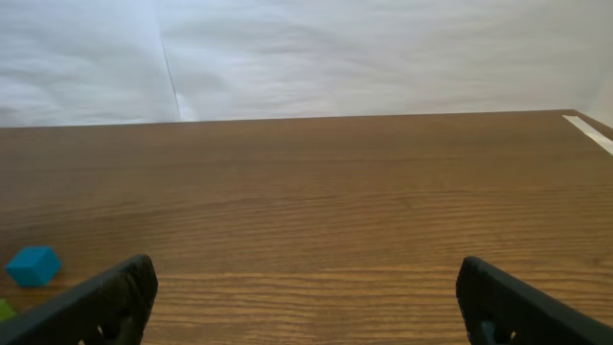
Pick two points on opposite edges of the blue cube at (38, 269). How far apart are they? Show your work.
Real size ~ 4.1 cm
Edges: (20, 251), (49, 280)
Size in pixels = sqrt((49 - 20)**2 + (280 - 251)**2) = 41 px
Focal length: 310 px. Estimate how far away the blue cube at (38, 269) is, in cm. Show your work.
Depth = focal length * real size / size in pixels = 310 * 4.1 / 41 = 31.0 cm
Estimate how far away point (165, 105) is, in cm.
63.1
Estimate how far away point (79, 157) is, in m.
0.532
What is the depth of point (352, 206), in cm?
40.1
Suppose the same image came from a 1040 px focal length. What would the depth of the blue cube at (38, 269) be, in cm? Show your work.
Depth = focal length * real size / size in pixels = 1040 * 4.1 / 41 = 104.0 cm
